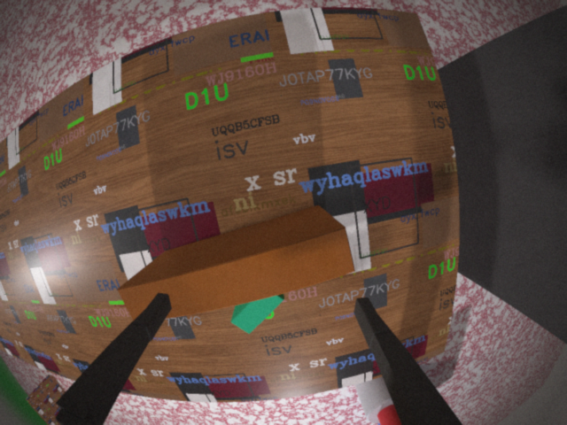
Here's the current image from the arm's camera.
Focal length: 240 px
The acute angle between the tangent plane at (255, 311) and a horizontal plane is 0 deg.
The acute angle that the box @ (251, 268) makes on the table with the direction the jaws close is 17 deg.
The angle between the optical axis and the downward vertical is 10 deg.
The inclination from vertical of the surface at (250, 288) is 90 deg.
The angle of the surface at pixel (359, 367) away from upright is 90 deg.
